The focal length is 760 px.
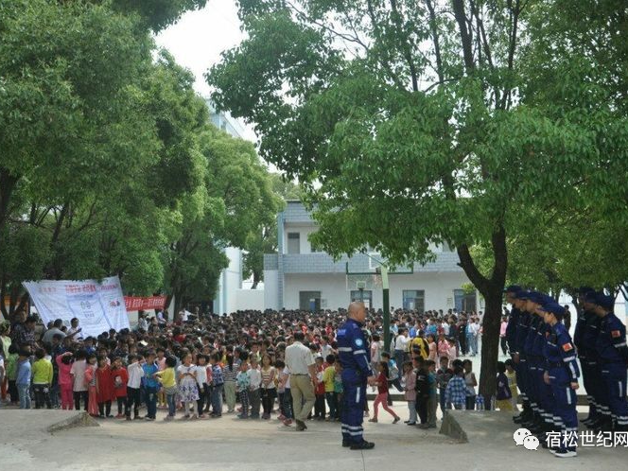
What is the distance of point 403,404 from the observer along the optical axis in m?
17.7

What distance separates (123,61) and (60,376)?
6072 mm

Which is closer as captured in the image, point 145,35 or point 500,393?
point 500,393

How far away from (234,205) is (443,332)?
1440cm

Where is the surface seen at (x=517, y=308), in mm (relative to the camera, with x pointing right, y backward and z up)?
(2597, -9718, -934)

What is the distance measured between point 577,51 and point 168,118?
484 inches

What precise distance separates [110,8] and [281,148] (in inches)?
193

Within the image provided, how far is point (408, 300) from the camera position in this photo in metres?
50.5

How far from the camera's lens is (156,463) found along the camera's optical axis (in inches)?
294

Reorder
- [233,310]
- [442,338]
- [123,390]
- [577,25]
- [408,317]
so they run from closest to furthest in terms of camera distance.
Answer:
1. [577,25]
2. [123,390]
3. [442,338]
4. [408,317]
5. [233,310]

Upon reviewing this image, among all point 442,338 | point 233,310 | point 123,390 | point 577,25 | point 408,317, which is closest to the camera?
point 577,25

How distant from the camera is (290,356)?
12.2 m

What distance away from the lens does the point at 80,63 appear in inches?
456

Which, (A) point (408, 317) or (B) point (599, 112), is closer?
(B) point (599, 112)

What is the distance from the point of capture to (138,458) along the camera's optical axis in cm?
772

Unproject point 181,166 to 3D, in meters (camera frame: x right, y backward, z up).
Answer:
(-3.71, -21.12, 1.92)

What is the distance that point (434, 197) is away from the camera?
383 inches

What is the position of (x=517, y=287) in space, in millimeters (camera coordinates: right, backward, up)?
(2712, -10150, -686)

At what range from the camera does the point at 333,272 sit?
49.3 metres

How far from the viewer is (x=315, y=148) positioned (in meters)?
11.8

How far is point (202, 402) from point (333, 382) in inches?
123

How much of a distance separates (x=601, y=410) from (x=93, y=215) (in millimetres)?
17433

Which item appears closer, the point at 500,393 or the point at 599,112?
the point at 599,112
